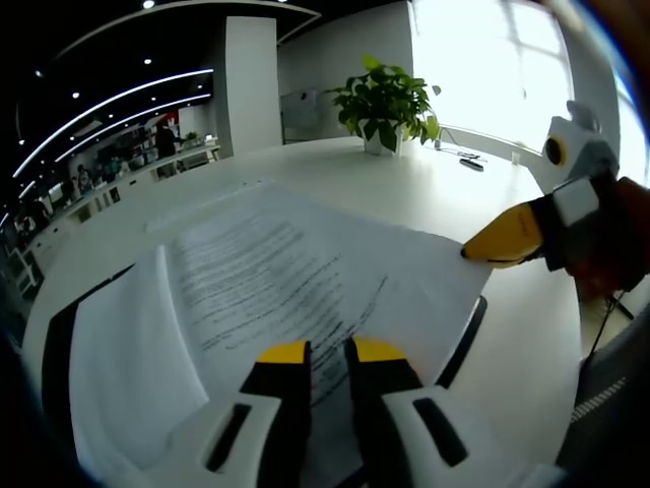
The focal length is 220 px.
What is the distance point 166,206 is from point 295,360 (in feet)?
1.592

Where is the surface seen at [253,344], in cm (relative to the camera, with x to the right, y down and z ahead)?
(-4.7, 6.3, 11.9)

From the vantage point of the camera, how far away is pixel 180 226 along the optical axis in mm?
293

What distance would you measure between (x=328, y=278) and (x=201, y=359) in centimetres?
11.2

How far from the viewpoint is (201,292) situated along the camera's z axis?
0.511 ft

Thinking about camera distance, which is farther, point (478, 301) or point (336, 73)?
point (336, 73)

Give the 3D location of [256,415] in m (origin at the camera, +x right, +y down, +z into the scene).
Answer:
(-0.022, 0.053, 0.048)

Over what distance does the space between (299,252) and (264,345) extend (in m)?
0.100

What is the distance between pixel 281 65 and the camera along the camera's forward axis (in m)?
2.790

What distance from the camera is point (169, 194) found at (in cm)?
47.5

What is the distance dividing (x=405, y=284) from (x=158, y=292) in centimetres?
22.0

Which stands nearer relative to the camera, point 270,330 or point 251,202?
point 270,330

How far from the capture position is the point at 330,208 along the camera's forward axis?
0.284 metres

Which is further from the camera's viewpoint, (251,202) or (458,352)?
(251,202)

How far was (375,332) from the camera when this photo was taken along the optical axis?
12.2 cm

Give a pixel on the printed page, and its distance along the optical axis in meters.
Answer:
(265, 264), 0.187 meters

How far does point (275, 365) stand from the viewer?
82 mm

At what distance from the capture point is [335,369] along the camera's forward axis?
0.104 metres
